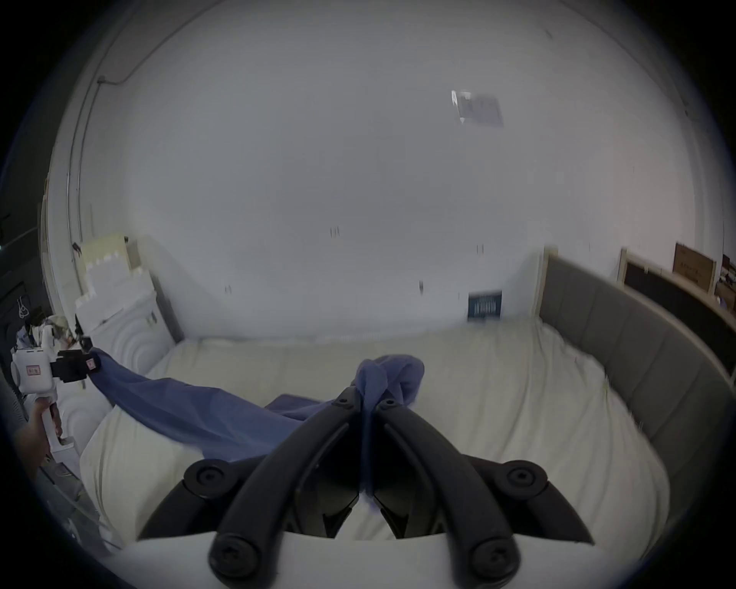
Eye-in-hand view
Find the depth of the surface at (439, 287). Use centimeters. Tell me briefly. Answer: Roughly 90.4 cm from the viewpoint.
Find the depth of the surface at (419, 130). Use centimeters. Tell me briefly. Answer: Roughly 67.4 cm from the viewpoint.
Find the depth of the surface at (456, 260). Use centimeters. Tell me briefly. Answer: Roughly 85.8 cm from the viewpoint.
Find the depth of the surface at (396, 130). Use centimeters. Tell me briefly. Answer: Roughly 68.3 cm from the viewpoint.
